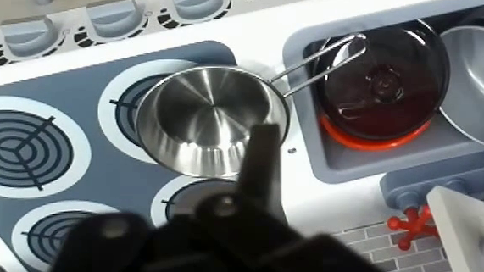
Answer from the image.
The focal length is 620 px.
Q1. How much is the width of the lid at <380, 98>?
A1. 4.7 inches

